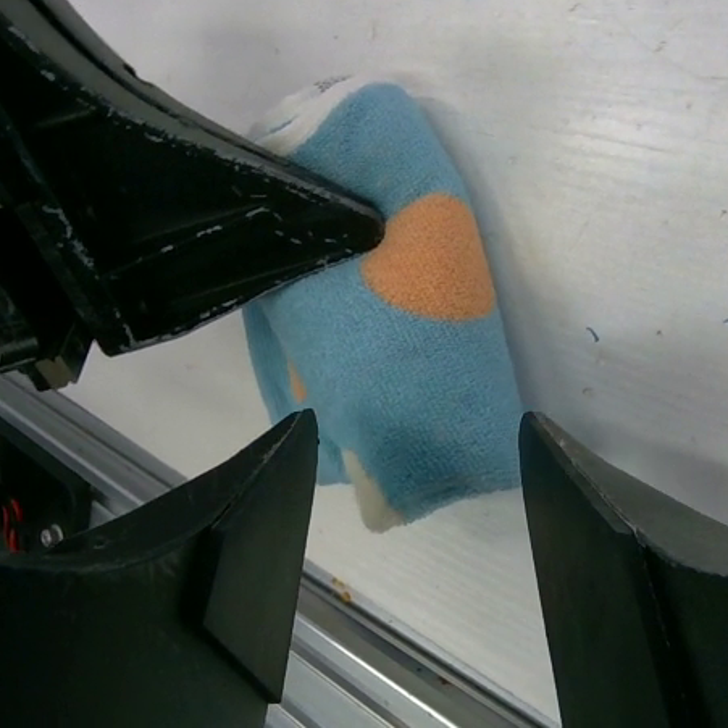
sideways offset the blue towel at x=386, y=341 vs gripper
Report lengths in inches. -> left 0.4 inches
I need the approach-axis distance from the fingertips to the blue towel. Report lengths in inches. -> approx. 1.4 inches
